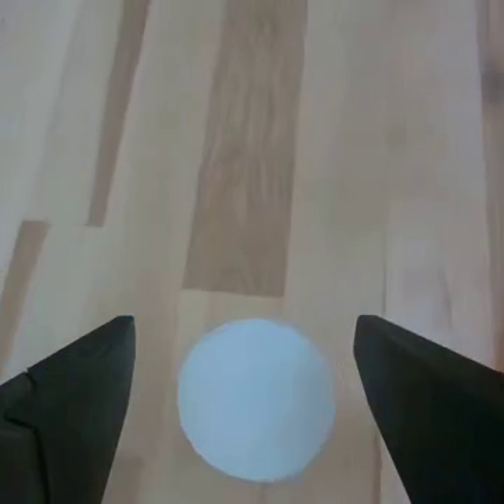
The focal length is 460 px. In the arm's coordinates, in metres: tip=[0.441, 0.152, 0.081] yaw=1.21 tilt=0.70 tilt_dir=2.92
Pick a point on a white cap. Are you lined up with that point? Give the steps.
White cap: pixel (254, 399)
Where the gripper would land, going straight down: (249, 346)
Error right in the image: about 0.001 m
Error up in the image: about -0.015 m
Image right, in the arm's axes = (cos(yaw), sin(yaw)) = (cos(1.21), sin(1.21)) = (0.353, 0.936)
Image up, in the arm's axes = (-sin(yaw), cos(yaw)) = (-0.936, 0.353)
Move = error right * image right + error up * image up = 0.001 * (0.353, 0.936) + (-0.015) * (-0.936, 0.353) = (0.014, -0.004) m
New position = tip + move = (0.441, 0.152) + (0.014, -0.004) = (0.455, 0.148) m
Distance to move = sqrt(0.014^2 + (-0.004)^2) = 0.015 m
Lined up (within 0.02 m)? 0.015 < 0.02, so yes
